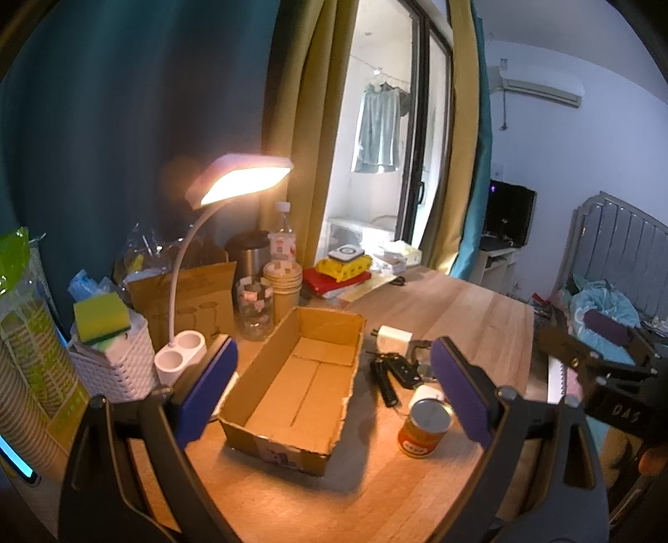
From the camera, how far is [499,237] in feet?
5.22

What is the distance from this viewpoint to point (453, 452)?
24.1cm

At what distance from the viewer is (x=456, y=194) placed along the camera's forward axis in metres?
1.18

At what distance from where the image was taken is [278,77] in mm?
398

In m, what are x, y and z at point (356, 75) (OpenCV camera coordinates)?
(0.213, -1.750, 1.808)

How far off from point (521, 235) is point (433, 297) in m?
1.50

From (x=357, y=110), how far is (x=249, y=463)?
248.3 cm

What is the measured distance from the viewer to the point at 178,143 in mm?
321

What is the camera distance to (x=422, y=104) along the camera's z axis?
1.09m

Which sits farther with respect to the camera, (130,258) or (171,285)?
(130,258)

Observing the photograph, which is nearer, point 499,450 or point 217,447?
point 499,450

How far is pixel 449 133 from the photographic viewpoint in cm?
113.7

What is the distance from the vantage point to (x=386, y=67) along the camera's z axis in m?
1.64

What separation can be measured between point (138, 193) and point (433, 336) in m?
0.60

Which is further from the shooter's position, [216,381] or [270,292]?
[270,292]

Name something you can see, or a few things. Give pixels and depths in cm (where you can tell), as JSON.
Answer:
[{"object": "empty cardboard box", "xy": [301, 384], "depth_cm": 35.3}, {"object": "car key", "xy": [403, 370], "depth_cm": 37.7}, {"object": "lit desk lamp", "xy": [238, 180]}, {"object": "sponge", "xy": [105, 322]}, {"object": "orange tin can", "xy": [425, 427], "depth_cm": 22.9}, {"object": "wooden table", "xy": [472, 318], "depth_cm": 55.7}]

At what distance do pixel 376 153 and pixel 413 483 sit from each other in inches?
83.46

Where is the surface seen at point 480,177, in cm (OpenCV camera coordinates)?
(75.7, -47.1, 108.8)
